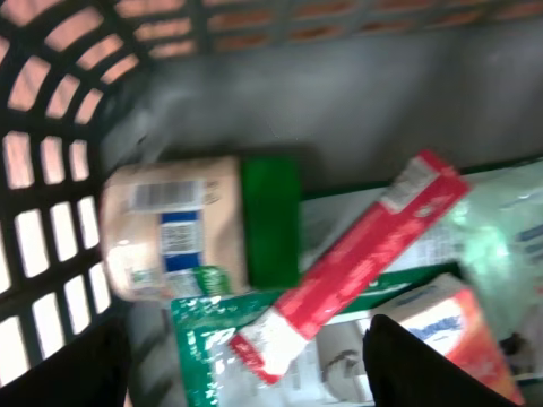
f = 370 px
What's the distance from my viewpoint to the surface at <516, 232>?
about 20.2 centimetres

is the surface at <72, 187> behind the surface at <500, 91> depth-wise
nope

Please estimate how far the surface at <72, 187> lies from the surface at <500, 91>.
about 24.3 centimetres

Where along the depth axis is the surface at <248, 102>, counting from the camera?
about 20.9 centimetres

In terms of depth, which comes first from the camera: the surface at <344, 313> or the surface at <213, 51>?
the surface at <213, 51>

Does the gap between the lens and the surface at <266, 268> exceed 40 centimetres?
nope

